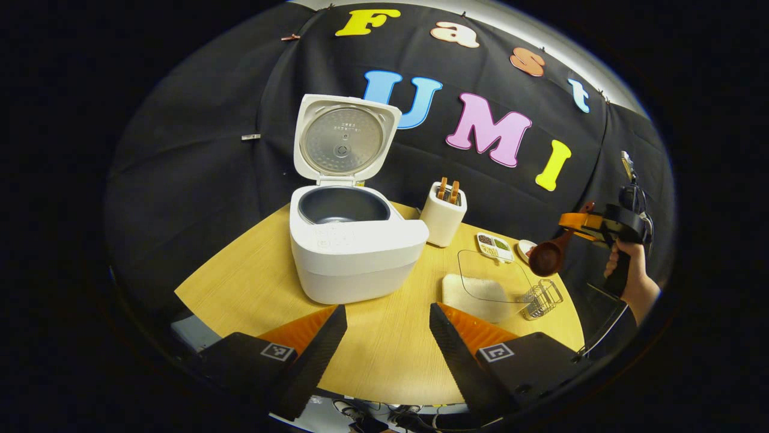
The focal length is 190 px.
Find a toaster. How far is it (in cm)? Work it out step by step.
Pixel: (443, 213)
Edges: (424, 205), (462, 220)
Size in the image = √((462 − 424)² + (220 − 205)²) = 41 px
Physical size ≈ 12.4 cm
Distance = focal length × physical size / size in the image = 190 × 12.4 / 41 = 57.5 cm
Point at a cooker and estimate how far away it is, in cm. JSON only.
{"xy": [351, 250], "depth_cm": 25.0}
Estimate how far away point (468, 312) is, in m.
0.350
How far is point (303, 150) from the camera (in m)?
0.396
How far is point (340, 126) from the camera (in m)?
0.389
